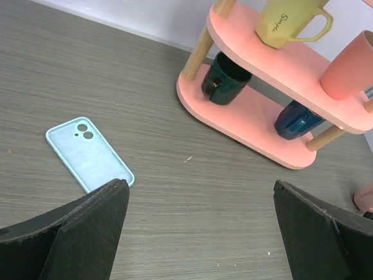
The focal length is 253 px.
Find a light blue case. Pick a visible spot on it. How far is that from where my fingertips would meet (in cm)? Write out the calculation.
Where the fingertips would meet: at (200, 186), depth: about 14.9 cm
Light blue case: at (88, 153), depth: about 41.8 cm
Ahead = object depth - fingertip depth = 41.8 - 14.9 = 26.9 cm
Right of the fingertips: about -19.2 cm
Down from the fingertips: about -2.2 cm
Straight-line distance = sqrt(ahead^2 + right^2 + down^2) = sqrt(26.9^2 + (-19.2)^2 + (-2.2)^2) = 33.1 cm
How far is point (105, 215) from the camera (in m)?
0.115
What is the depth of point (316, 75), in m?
0.490
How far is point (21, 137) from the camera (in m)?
0.387
